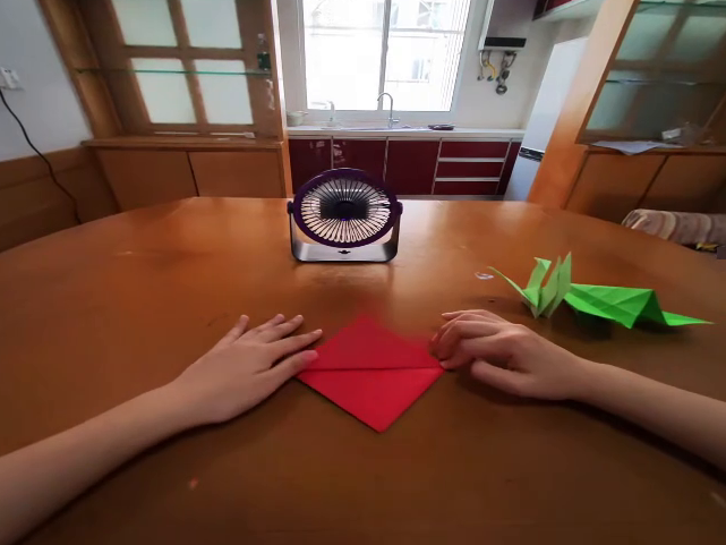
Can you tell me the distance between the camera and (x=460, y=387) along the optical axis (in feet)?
1.033

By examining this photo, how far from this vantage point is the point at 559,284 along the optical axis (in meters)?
0.395

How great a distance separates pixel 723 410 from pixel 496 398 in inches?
5.57

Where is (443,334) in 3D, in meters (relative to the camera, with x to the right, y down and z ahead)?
(0.075, 0.077, 0.342)

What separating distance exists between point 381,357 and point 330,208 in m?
0.290

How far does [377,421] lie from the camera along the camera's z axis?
0.923 ft

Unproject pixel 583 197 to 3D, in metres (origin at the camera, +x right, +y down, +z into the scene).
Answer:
(1.069, -0.487, 1.770)

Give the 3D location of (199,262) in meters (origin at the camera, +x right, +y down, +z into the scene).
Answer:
(-0.246, -0.020, 0.536)

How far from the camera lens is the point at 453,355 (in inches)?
13.10

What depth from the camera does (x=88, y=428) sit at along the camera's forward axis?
218mm

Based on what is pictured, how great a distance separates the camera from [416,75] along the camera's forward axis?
11.267ft

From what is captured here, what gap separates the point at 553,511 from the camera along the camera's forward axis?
227 mm

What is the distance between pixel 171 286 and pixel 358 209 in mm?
288

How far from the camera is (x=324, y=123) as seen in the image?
119.39 inches

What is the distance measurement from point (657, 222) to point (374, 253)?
1.497 meters

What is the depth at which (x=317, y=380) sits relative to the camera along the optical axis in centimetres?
31.1
